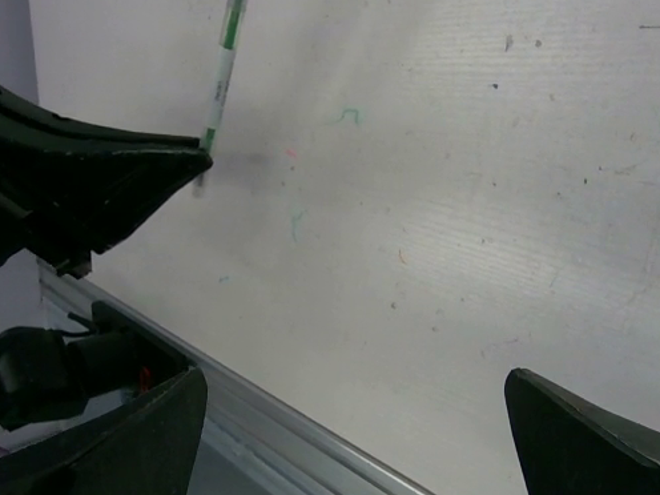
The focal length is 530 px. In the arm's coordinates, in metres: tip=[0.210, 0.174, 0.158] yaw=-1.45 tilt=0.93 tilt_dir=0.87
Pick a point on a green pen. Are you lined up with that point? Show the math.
Green pen: at (226, 59)
Spot straight below the gripper: (562, 264)
Offset right in the picture ≈ -0.160 m
Offset up in the picture ≈ 0.102 m
Picture right, in the arm's axes = (cos(yaw), sin(yaw)) = (cos(-1.45), sin(-1.45)) = (0.121, -0.993)
Picture up, in the arm's axes = (-sin(yaw), cos(yaw)) = (0.993, 0.121)
Move = offset right × picture right + offset up × picture up = -0.160 × (0.121, -0.993) + 0.102 × (0.993, 0.121) = (0.082, 0.171) m
New position = tip + move = (0.210, 0.174) + (0.082, 0.171) = (0.292, 0.345) m
Length of the move = √(0.082² + 0.171²) = 0.190 m
Lined up (within 0.02 m)? 0.190 ≥ 0.02, so no
